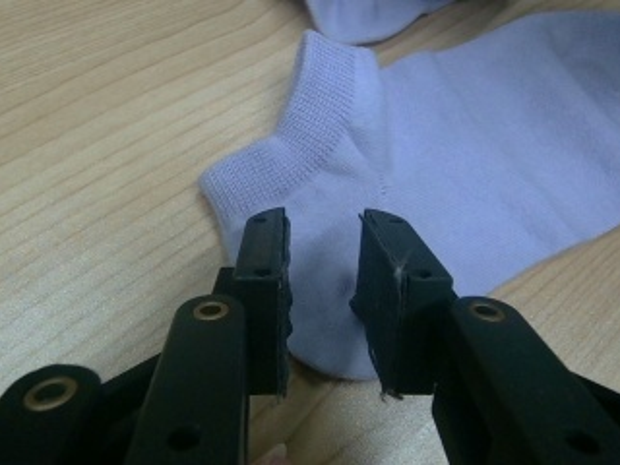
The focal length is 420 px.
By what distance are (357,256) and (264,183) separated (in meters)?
0.029

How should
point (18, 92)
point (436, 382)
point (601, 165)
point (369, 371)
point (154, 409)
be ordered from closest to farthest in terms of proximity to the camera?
point (154, 409)
point (436, 382)
point (369, 371)
point (18, 92)
point (601, 165)

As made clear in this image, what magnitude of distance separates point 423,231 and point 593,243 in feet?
0.213

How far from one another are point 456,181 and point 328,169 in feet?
0.131

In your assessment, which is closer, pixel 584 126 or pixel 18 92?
pixel 18 92

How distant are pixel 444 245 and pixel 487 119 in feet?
0.186

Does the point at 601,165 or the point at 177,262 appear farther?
the point at 601,165

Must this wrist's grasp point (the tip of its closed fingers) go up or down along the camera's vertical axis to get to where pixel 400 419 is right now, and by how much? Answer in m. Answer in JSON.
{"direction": "down", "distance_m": 0.038}

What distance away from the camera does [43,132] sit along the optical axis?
0.388ft

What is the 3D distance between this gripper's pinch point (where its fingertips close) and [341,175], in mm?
24

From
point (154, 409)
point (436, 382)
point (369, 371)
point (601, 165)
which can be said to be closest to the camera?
point (154, 409)

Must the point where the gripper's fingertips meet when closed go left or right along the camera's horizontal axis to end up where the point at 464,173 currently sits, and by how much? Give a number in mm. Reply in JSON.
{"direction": "right", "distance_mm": 43}

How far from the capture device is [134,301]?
103mm

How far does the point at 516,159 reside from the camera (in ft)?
0.451

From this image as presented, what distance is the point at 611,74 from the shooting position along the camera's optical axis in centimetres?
16.6

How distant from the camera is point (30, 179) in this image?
11.2 centimetres

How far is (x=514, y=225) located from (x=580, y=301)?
0.028 m

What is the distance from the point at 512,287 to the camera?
0.125m

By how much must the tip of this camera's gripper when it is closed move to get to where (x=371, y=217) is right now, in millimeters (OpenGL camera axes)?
(10, 11, 23)

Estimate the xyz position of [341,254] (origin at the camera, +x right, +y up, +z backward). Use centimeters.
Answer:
(0.8, -0.5, -10.3)

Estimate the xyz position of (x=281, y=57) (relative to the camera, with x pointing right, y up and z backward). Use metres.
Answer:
(-0.010, 0.062, -0.147)

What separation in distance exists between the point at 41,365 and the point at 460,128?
0.135 metres

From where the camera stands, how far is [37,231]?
4.17 inches

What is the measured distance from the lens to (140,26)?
0.142 meters

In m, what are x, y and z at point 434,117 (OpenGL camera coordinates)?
(0.040, 0.037, -0.137)

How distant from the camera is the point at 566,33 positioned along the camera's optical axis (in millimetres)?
169

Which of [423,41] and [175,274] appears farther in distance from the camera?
[423,41]
